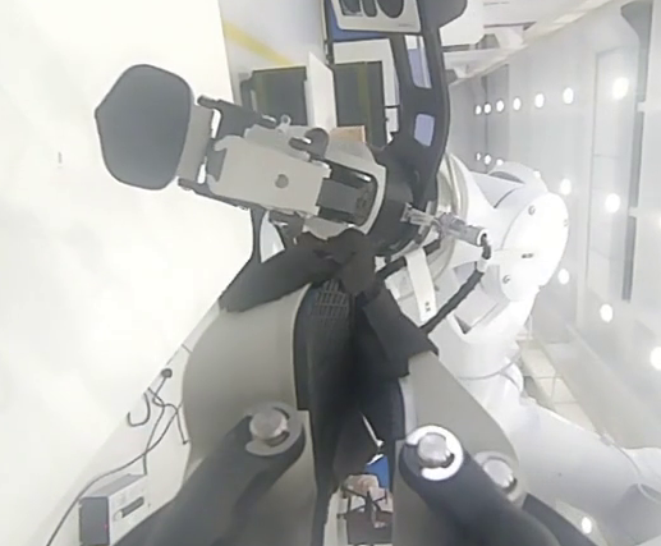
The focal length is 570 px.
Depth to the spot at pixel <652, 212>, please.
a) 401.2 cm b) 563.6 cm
b)
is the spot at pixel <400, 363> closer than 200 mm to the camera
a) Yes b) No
a)
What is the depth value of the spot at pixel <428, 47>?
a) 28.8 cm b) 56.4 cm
a)
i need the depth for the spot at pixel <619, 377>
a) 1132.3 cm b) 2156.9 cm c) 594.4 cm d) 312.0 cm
c)
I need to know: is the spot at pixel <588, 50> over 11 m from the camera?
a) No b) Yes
a)
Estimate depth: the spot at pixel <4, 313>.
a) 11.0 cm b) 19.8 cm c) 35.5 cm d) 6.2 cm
c)
